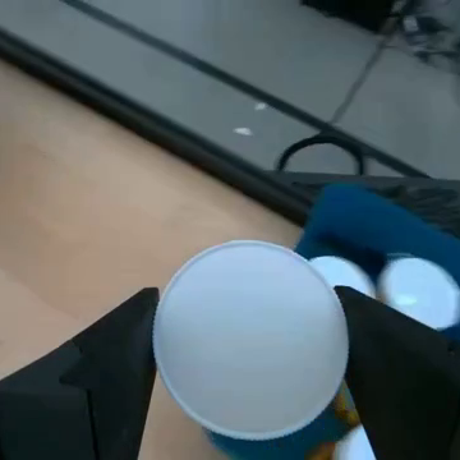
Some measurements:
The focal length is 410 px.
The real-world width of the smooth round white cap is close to 4.4 cm.
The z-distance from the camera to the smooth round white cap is 9.3 cm.
